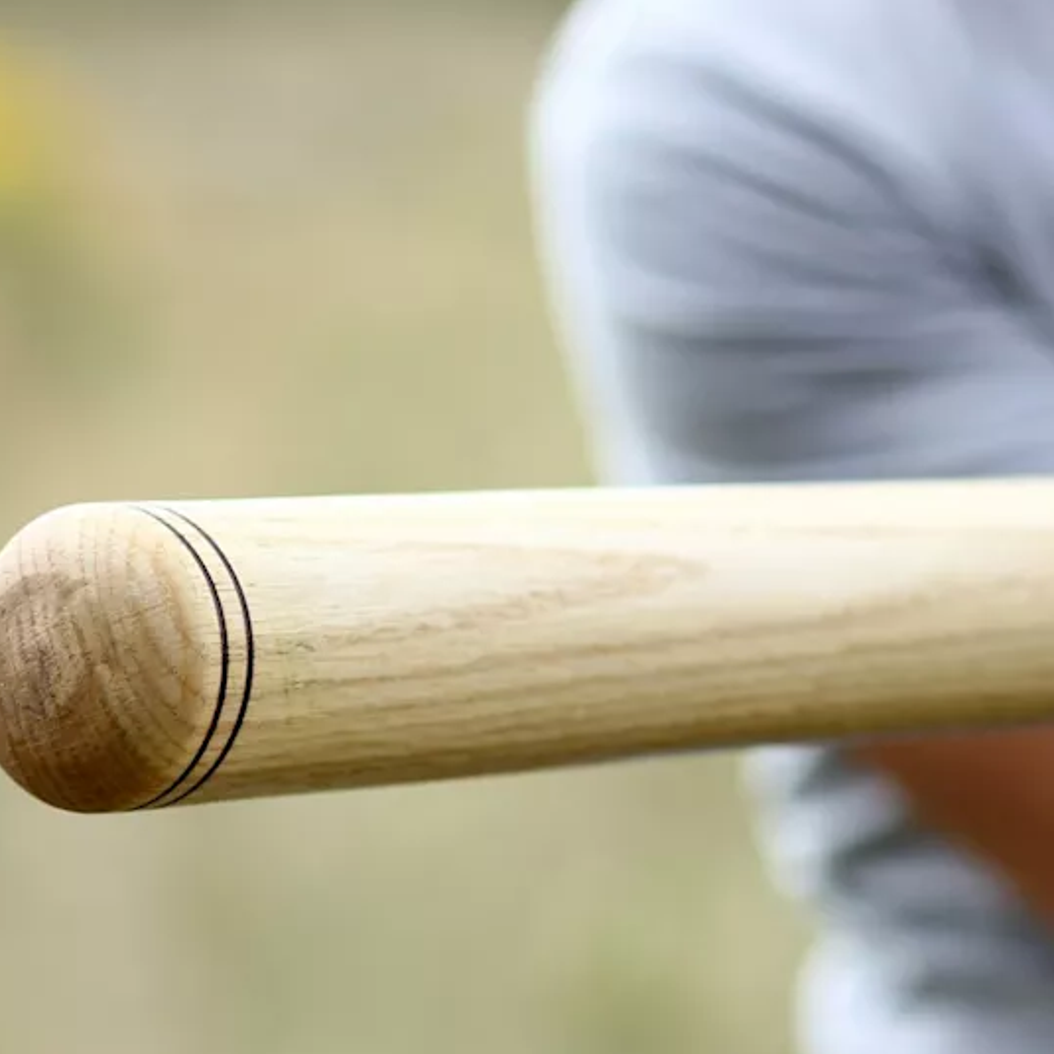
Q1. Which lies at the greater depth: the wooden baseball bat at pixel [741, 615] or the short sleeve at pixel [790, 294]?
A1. The more distant is the short sleeve.

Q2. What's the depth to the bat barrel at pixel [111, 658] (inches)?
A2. Approximately 36.3 inches.

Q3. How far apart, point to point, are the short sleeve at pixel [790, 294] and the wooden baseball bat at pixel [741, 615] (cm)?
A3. roughly 44.9 centimetres

